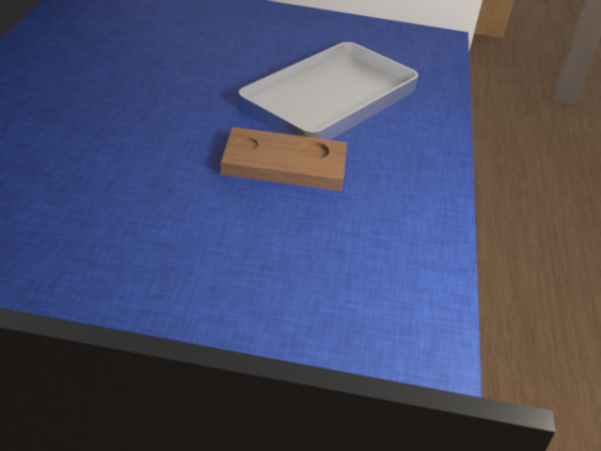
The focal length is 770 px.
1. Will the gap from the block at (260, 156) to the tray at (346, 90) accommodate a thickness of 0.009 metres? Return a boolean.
False
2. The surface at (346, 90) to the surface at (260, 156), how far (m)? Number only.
0.279
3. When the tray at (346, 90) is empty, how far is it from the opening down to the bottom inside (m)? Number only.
0.023
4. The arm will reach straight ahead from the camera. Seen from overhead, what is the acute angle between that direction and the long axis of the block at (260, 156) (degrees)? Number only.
89
